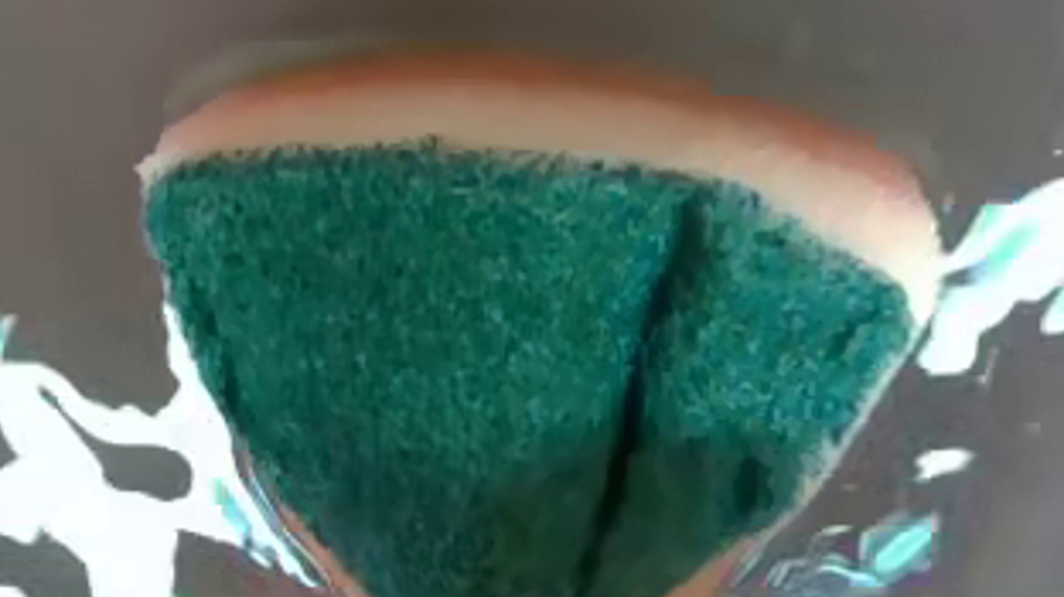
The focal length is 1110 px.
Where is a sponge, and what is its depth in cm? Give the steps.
Pixel: (550, 281)
Edge pixels: (210, 104), (741, 537)
Apparent size = √((741 - 210)² + (537 - 104)²) = 685 px
Physical size ≈ 5.3 cm
Depth = focal length × physical size / apparent size = 1110 × 5.3 / 685 = 8.6 cm
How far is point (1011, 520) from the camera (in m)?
0.098
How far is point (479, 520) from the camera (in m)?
0.080
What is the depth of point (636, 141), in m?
0.081
